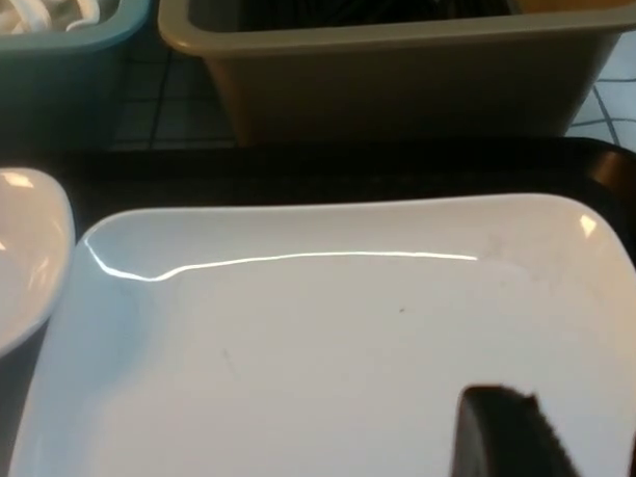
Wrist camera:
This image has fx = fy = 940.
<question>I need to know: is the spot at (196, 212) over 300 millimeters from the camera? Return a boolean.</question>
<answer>true</answer>
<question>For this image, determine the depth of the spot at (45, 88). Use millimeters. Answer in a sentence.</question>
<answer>The camera sees the spot at (45, 88) at a depth of 461 millimeters.</answer>
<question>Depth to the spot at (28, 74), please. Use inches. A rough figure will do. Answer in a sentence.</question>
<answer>The camera is separated from the spot at (28, 74) by 18 inches.</answer>
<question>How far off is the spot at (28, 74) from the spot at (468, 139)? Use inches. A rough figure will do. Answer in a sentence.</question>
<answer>The distance from the spot at (468, 139) to the spot at (28, 74) is 9 inches.</answer>
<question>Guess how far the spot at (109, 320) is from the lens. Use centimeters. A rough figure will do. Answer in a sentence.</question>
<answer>From the viewpoint of this photo, the spot at (109, 320) is 42 centimeters away.</answer>
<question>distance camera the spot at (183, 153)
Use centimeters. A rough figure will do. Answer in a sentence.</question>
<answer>The spot at (183, 153) has a depth from the camera of 49 centimeters.</answer>
